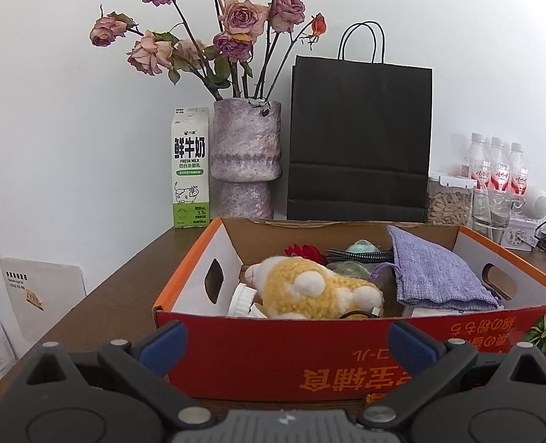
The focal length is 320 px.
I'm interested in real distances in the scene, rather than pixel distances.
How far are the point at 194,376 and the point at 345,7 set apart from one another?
721mm

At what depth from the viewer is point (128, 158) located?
69.4cm

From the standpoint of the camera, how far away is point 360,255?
0.309 metres

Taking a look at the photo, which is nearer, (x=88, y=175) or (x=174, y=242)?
(x=174, y=242)

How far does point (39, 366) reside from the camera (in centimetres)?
6.7

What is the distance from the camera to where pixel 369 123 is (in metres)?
0.531

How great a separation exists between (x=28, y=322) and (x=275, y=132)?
1091mm

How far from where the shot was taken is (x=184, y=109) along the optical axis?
0.593 meters

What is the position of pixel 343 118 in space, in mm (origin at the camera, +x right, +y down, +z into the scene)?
(124, -185, 536)

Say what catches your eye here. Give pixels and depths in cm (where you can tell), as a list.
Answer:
- red flower [303, 252]
- yellow plush toy [315, 288]: 23.4 cm
- milk carton [191, 170]: 59.0 cm
- black paper bag [358, 148]: 54.2 cm
- white round lid [242, 298]: 26.5 cm
- lilac knit pouch [435, 275]: 24.9 cm

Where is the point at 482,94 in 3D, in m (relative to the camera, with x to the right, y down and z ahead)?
(0.485, -0.313, 0.581)

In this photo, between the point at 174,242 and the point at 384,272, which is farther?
the point at 174,242

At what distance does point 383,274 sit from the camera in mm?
258

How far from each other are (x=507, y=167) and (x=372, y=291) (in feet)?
1.963

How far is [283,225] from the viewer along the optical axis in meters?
0.393

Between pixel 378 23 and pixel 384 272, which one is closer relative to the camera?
pixel 384 272

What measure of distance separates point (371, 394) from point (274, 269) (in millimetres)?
125

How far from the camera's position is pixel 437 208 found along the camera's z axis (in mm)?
551
